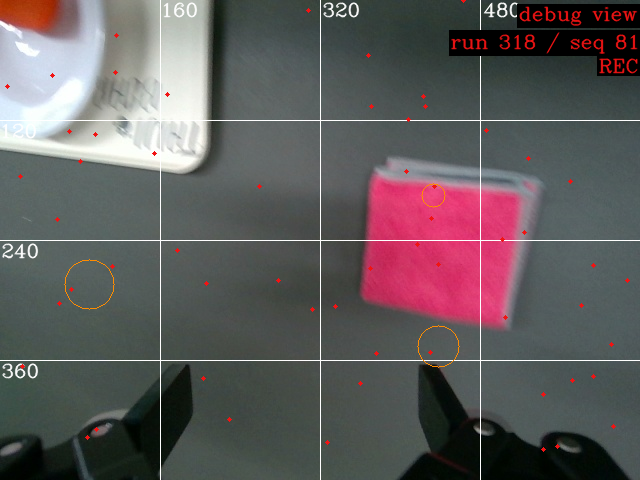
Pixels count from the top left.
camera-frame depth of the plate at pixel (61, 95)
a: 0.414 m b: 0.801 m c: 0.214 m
a
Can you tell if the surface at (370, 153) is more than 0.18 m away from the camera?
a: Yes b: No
a
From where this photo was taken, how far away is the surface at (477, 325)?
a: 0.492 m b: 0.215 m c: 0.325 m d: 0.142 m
c
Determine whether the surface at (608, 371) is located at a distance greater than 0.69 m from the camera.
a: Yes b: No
b
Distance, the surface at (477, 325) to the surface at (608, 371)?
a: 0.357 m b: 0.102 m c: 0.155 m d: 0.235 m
b
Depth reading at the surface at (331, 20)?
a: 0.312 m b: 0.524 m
a
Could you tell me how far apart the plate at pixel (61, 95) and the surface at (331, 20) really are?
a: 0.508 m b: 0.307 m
b
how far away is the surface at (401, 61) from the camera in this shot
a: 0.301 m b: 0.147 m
a
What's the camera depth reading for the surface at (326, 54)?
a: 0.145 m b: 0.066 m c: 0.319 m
c
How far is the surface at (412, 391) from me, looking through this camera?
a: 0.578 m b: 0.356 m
b
